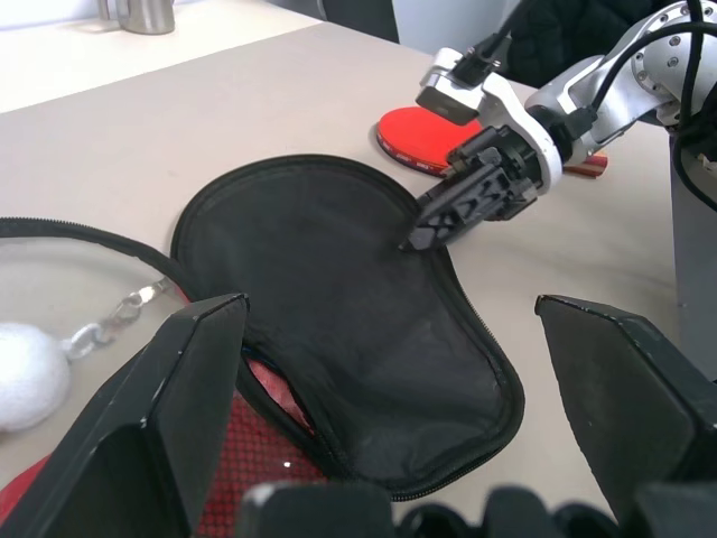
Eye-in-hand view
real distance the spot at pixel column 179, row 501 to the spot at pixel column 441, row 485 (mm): 162
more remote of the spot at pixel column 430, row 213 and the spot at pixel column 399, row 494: spot at pixel column 430, row 213
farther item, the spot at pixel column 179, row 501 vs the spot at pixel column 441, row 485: spot at pixel column 441, row 485
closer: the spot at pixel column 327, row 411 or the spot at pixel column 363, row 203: spot at pixel column 327, row 411
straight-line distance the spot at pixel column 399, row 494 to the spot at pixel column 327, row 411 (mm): 49
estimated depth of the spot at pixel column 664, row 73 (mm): 268
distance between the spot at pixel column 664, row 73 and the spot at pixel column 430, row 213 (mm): 169
